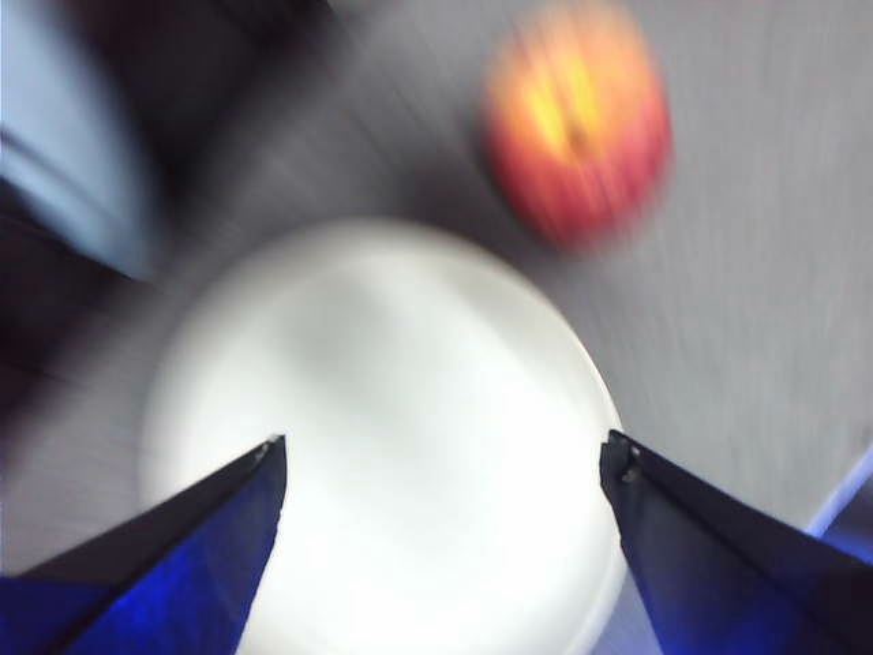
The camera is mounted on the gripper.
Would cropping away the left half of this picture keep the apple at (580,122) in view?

yes

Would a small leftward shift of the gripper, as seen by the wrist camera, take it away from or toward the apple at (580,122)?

away from

